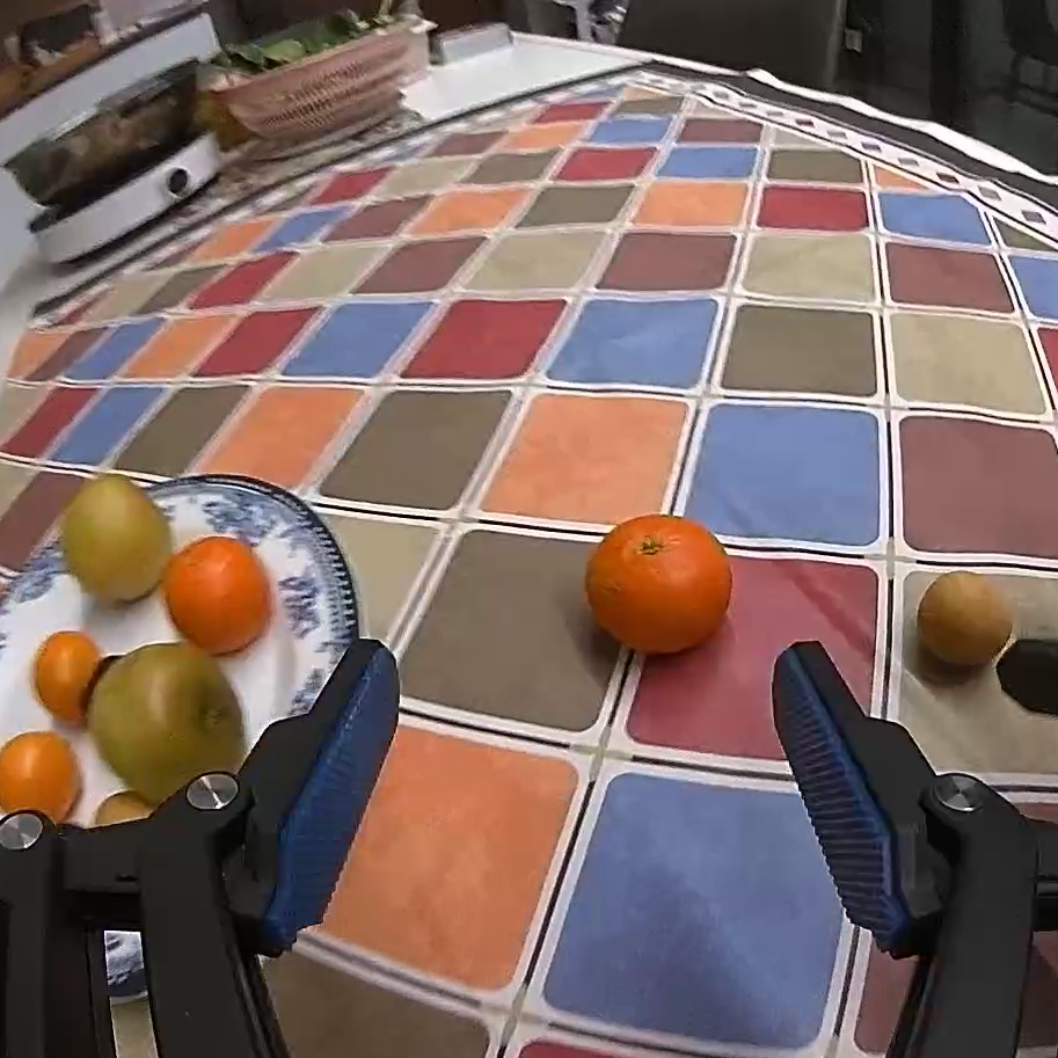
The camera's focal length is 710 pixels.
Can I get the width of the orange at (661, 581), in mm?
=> Just about 41 mm.
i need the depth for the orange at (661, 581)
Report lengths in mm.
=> 186 mm, roughly.
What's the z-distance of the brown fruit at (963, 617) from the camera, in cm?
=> I'd say 17.0 cm.
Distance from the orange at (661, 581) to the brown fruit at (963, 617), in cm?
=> I'd say 8.4 cm.
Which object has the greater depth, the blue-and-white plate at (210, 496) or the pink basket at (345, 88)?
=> It would be the pink basket.
